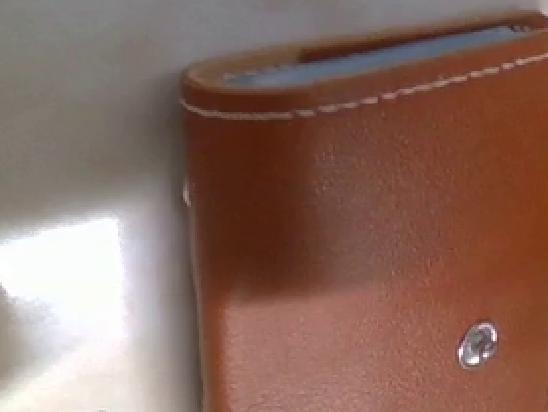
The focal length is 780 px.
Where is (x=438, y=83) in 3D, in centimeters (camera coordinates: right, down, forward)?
(2.2, -1.6, 10.3)

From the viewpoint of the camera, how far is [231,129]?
3.65 inches

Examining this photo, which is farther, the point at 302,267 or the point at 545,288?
the point at 545,288

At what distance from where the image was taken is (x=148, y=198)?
0.11m

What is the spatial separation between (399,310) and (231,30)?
0.157 feet

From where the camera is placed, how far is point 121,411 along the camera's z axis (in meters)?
0.12

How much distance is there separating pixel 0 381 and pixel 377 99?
61mm

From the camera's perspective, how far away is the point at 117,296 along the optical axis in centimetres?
10.9

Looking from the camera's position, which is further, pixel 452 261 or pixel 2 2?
pixel 452 261

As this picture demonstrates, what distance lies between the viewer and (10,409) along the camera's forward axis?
0.345 feet

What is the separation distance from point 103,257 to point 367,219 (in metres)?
0.04

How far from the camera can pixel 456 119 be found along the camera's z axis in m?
0.11

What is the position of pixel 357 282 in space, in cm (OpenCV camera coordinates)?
(1.2, 1.1, 10.9)

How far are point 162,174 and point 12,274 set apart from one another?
0.02 meters

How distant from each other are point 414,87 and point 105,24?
0.131 feet

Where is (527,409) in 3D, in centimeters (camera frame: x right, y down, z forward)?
(4.9, 3.9, 15.0)

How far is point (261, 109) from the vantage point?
9.1cm

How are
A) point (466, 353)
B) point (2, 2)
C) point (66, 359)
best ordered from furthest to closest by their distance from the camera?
point (466, 353) → point (66, 359) → point (2, 2)

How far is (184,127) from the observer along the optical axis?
0.10 meters

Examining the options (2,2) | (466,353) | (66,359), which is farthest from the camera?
(466,353)

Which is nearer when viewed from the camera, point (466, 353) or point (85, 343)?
point (85, 343)

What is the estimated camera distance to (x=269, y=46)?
10.9 centimetres
